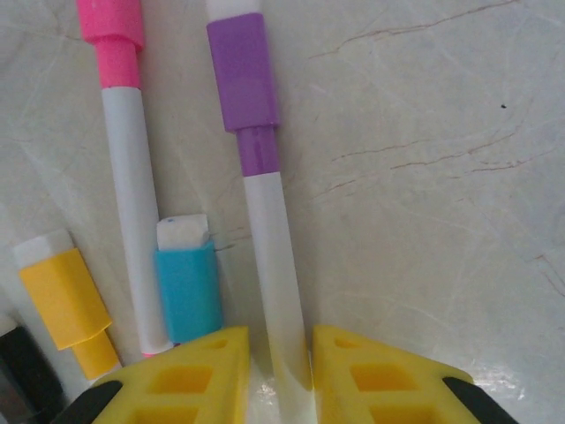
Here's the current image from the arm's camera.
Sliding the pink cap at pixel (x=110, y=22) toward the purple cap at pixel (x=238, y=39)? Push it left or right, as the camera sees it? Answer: right
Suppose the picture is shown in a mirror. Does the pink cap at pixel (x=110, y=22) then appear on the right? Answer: yes
